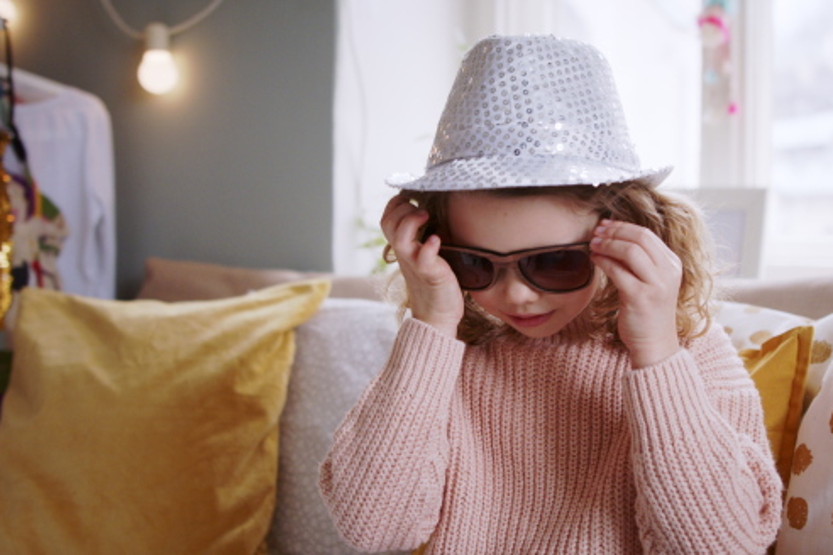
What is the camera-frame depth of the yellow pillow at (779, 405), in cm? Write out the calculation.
Opposite edges: (806, 325), (784, 485)
True size across the line of sight ≈ 21.0 cm
Size in pixels = √((806 - 784)² + (485 - 325)²) = 162 px
Focal length ≈ 740 px
Depth = focal length · true size / size in pixels = 740 · 21.0 / 162 = 95.9 cm
